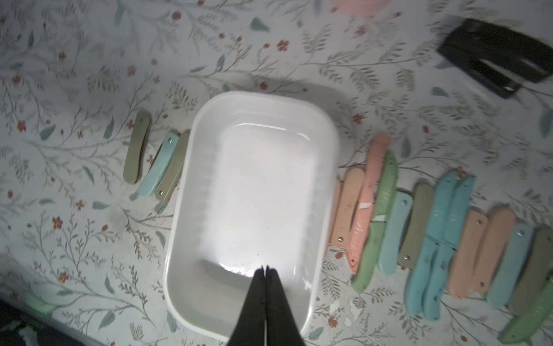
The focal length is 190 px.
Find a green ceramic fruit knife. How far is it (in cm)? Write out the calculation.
Pixel: (388, 180)
Edge pixels: (358, 292), (395, 157)
Size in pixels = √((395 - 358)² + (292 - 157)²) = 140 px
True size ≈ 16.9 cm
Depth = focal length × true size / size in pixels = 190 × 16.9 / 140 = 22.9 cm
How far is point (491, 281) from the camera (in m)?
0.23
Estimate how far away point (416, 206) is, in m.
0.24
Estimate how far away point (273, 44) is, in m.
0.28
